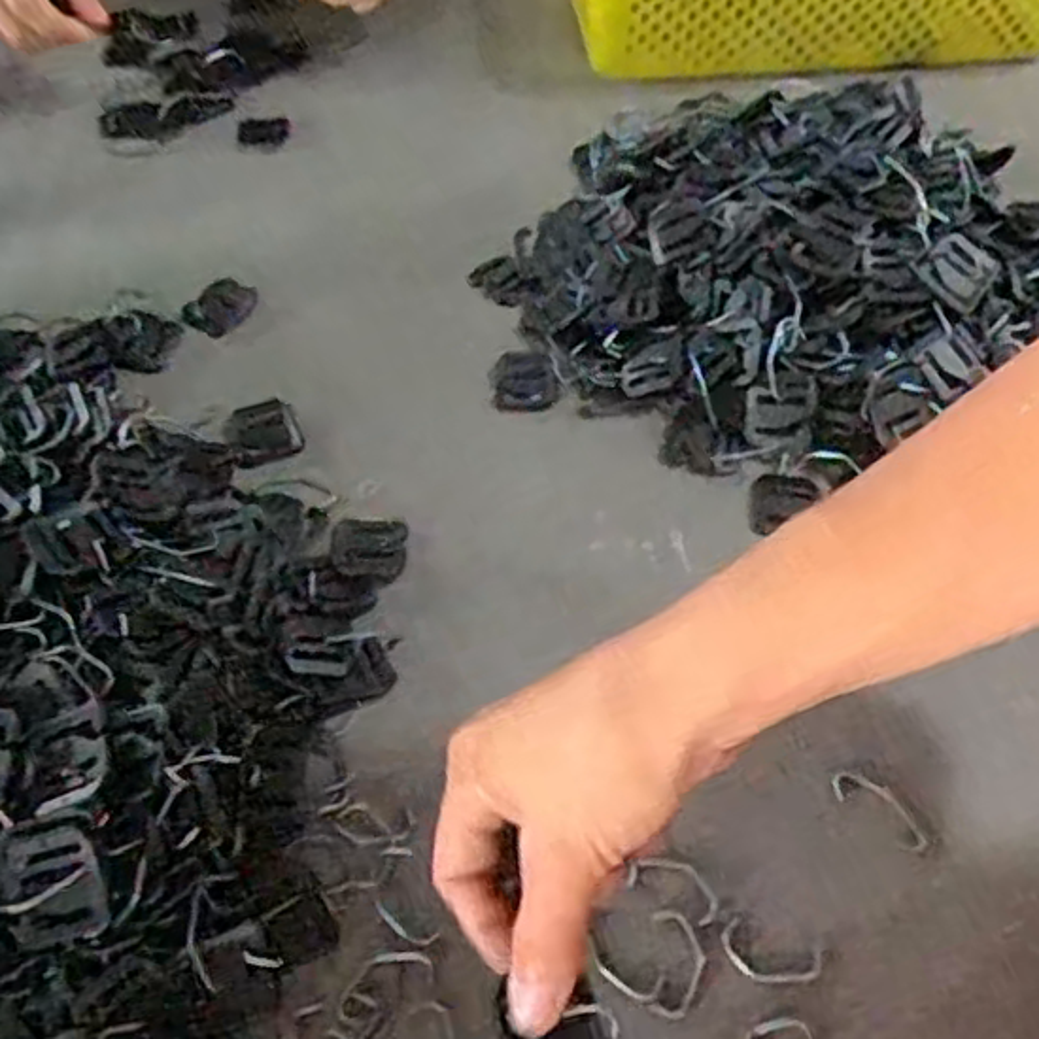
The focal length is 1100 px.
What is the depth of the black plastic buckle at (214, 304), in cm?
57.6
